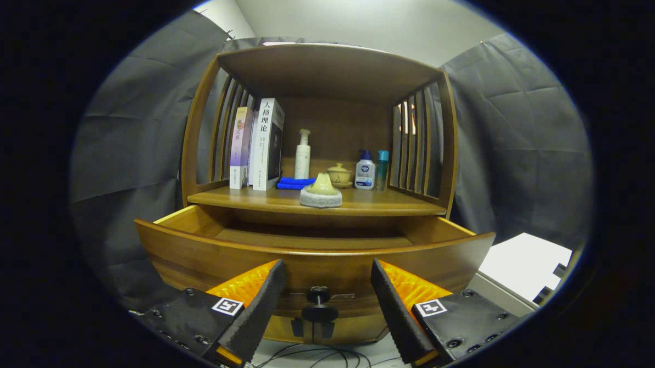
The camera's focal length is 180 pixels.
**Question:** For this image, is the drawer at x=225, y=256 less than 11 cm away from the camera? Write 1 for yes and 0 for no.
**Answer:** 0

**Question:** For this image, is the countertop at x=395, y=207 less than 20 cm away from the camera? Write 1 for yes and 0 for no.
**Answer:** 0

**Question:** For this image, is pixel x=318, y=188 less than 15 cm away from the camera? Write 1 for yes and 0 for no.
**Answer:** 0

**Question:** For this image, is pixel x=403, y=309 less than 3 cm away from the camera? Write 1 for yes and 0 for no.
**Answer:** 0

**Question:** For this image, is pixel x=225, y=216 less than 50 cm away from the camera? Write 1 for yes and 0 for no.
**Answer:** 1

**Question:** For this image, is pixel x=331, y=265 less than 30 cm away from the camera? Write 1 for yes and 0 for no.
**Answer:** 1

